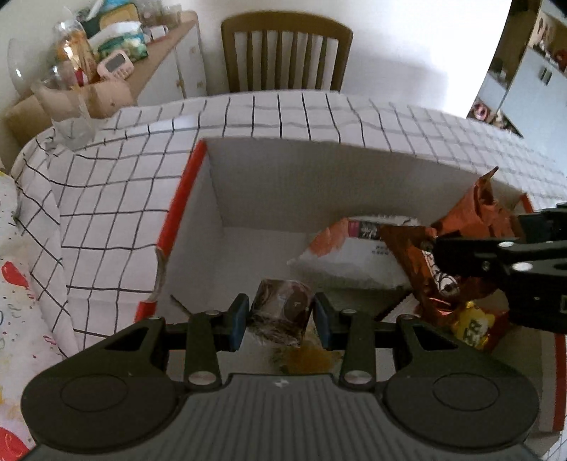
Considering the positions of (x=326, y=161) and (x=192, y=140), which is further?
(x=192, y=140)

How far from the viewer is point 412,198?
0.610 ft

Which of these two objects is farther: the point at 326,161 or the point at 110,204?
the point at 110,204

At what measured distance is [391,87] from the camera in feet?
3.08

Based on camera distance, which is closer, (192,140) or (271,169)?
(271,169)

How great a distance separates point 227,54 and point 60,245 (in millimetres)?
849

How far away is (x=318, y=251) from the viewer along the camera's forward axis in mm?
196

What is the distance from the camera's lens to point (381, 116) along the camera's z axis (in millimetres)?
351

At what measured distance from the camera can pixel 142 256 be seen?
0.752ft

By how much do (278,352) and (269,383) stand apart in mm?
144

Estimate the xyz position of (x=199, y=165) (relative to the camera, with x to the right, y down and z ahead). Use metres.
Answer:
(-0.051, -0.045, 0.157)

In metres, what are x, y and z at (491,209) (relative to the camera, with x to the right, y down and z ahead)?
(0.105, -0.013, 0.101)

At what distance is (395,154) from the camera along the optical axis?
15.9cm

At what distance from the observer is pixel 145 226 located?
0.808 ft

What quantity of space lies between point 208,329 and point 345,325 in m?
0.05

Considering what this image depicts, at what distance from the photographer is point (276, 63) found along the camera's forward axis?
81.8 cm

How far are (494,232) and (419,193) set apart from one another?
3.48 inches

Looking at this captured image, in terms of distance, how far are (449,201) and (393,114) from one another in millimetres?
245

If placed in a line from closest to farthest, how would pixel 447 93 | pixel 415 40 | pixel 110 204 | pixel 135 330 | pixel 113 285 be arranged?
pixel 135 330 < pixel 113 285 < pixel 110 204 < pixel 415 40 < pixel 447 93

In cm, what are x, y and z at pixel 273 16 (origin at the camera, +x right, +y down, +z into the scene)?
(-2.4, -73.0, 65.4)

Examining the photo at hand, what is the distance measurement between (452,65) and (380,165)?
1156 mm

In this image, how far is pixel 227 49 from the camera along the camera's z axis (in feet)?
2.46

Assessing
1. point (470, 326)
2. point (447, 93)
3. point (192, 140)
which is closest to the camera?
point (470, 326)
